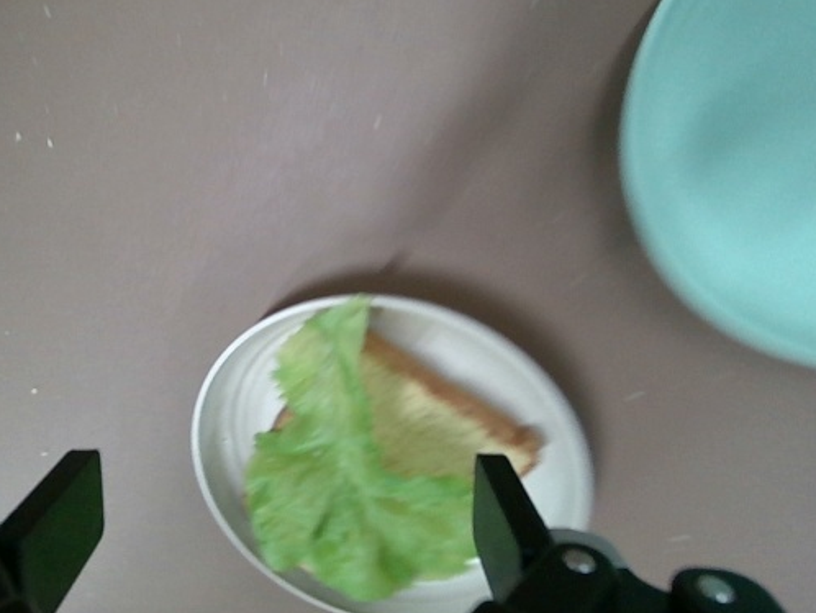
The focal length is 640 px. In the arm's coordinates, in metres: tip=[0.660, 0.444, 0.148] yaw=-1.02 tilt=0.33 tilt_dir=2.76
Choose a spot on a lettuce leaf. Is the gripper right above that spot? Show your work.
Lettuce leaf: at (374, 530)
Going straight down, the gripper lands at: (395, 266)
Error right in the image ≈ -0.004 m
Error up in the image ≈ -0.130 m
Image right, in the arm's axes = (cos(yaw), sin(yaw)) = (cos(-1.02), sin(-1.02)) = (0.523, -0.852)
Image up, in the arm's axes = (-sin(yaw), cos(yaw)) = (0.852, 0.523)
Move = error right × image right + error up × image up = -0.004 × (0.523, -0.852) + (-0.130) × (0.852, 0.523) = (-0.113, -0.065) m
Target = tip + move = (0.660, 0.444) + (-0.113, -0.065) = (0.547, 0.379) m
Length of the move = √((-0.113)² + (-0.065)²) = 0.130 m
Lined up (within 0.02 m)? 0.130 ≥ 0.02, so no
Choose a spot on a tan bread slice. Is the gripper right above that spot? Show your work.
Tan bread slice: at (433, 426)
Going straight down, the gripper lands at: (395, 266)
Error right in the image ≈ 0.022 m
Error up in the image ≈ -0.073 m
Image right, in the arm's axes = (cos(yaw), sin(yaw)) = (cos(-1.02), sin(-1.02)) = (0.523, -0.852)
Image up, in the arm's axes = (-sin(yaw), cos(yaw)) = (0.852, 0.523)
Move = error right × image right + error up × image up = 0.022 × (0.523, -0.852) + (-0.073) × (0.852, 0.523) = (-0.051, -0.057) m
Target = tip + move = (0.660, 0.444) + (-0.051, -0.057) = (0.609, 0.387) m
Length of the move = √((-0.051)² + (-0.057)²) = 0.076 m
Lined up (within 0.02 m)? 0.076 ≥ 0.02, so no
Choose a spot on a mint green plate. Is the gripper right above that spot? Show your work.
Mint green plate: at (738, 128)
Going straight down, the gripper lands at: (395, 266)
Error right in the image ≈ 0.133 m
Error up in the image ≈ 0.070 m
Image right, in the arm's axes = (cos(yaw), sin(yaw)) = (cos(-1.02), sin(-1.02)) = (0.523, -0.852)
Image up, in the arm's axes = (-sin(yaw), cos(yaw)) = (0.852, 0.523)
Move = error right × image right + error up × image up = 0.133 × (0.523, -0.852) + 0.070 × (0.852, 0.523) = (0.129, -0.077) m
Target = tip + move = (0.660, 0.444) + (0.129, -0.077) = (0.789, 0.367) m
Length of the move = √(0.129² + (-0.077)²) = 0.150 m
Lined up (within 0.02 m)? 0.150 ≥ 0.02, so no
